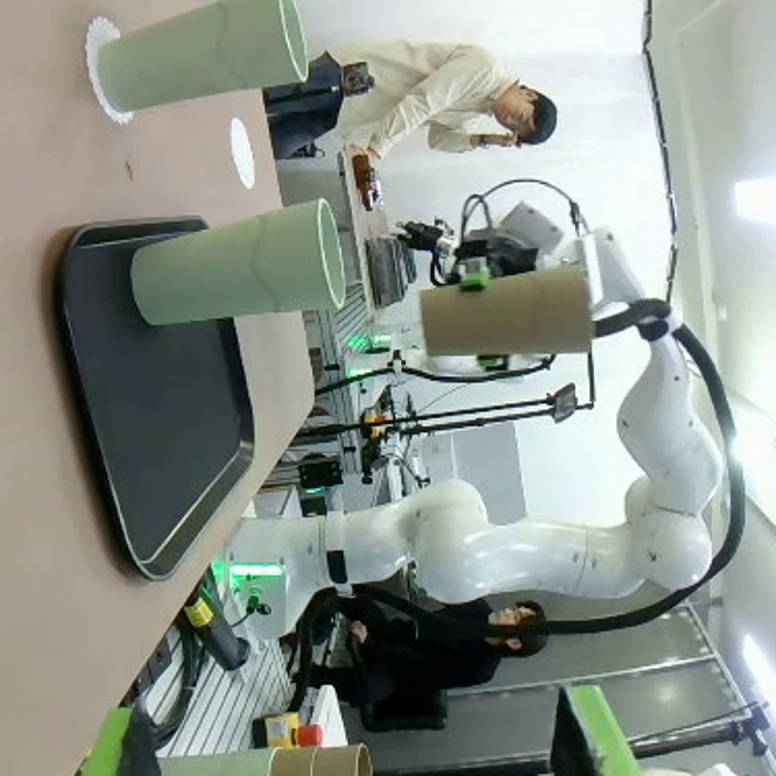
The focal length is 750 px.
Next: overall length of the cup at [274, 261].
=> About 17.1 centimeters
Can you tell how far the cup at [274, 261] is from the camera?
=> About 53.6 centimeters
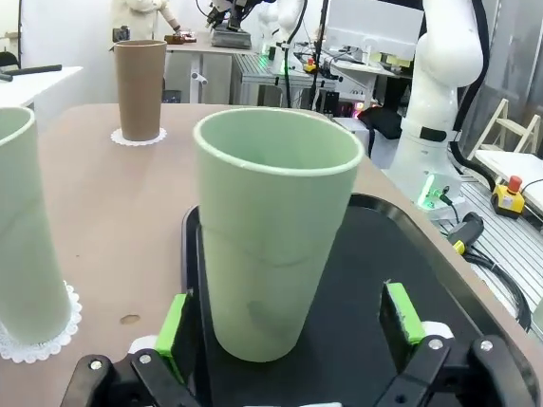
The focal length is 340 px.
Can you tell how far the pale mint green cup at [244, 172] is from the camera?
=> About 13.9 centimeters
